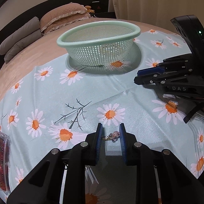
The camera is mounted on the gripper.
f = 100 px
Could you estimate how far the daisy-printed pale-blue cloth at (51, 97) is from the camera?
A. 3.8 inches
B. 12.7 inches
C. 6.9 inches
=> C
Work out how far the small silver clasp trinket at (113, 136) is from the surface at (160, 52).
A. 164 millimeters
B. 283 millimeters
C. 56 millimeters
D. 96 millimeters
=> B
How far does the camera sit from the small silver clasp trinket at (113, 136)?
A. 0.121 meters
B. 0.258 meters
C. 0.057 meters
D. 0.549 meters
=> A
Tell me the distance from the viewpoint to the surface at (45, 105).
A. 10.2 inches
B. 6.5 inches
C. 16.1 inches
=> B
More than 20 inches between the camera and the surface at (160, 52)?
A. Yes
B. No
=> B
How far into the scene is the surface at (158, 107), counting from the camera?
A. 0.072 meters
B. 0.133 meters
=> B
